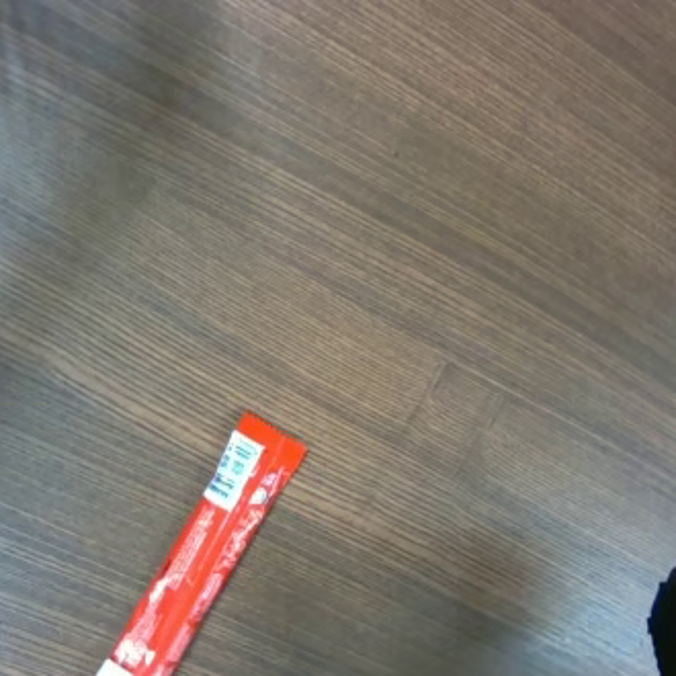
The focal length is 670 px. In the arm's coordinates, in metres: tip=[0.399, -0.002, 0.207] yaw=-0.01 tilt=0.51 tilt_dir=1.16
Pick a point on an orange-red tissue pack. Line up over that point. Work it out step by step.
Orange-red tissue pack: pixel (265, 453)
Where the gripper would land: (223, 447)
Error right in the image ≈ 0.020 m
Error up in the image ≈ -0.003 m
Image right, in the arm's axes = (cos(yaw), sin(yaw)) = (cos(-0.01), sin(-0.01)) = (1.000, -0.010)
Image up, in the arm's axes = (-sin(yaw), cos(yaw)) = (0.010, 1.000)
Move = error right · image right + error up · image up = 0.020 · (1.000, -0.010) + (-0.003) · (0.010, 1.000) = (0.020, -0.003) m
New position = tip + move = (0.399, -0.002) + (0.020, -0.003) = (0.419, -0.005) m
Length of the move = √(0.020² + (-0.003)²) = 0.02022 m
Lined up before moving (within 0.02 m)? 0.02022 ≥ 0.02, so no
